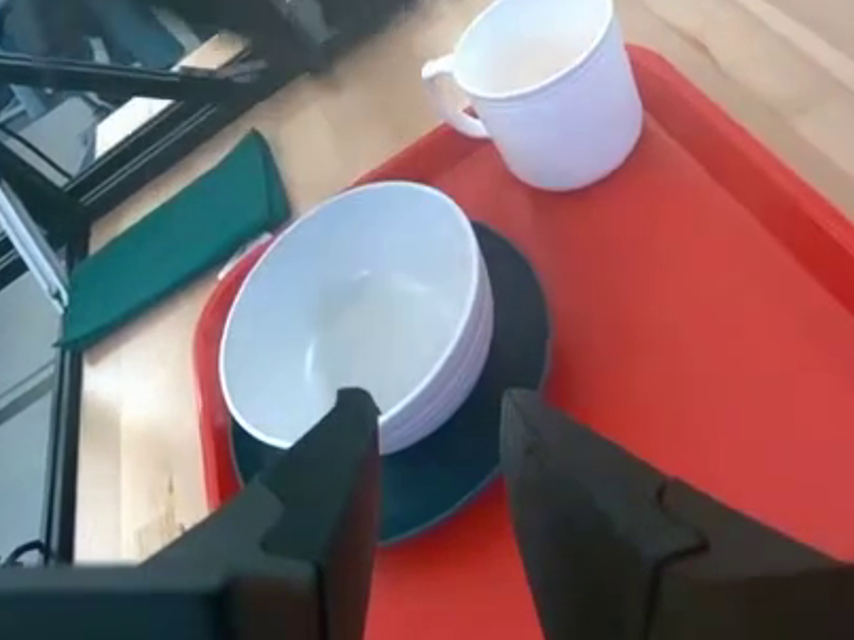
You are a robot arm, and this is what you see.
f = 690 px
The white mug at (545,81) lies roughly 0.273m from the fingertips.
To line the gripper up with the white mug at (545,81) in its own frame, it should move 0.067m right and 0.044m up.
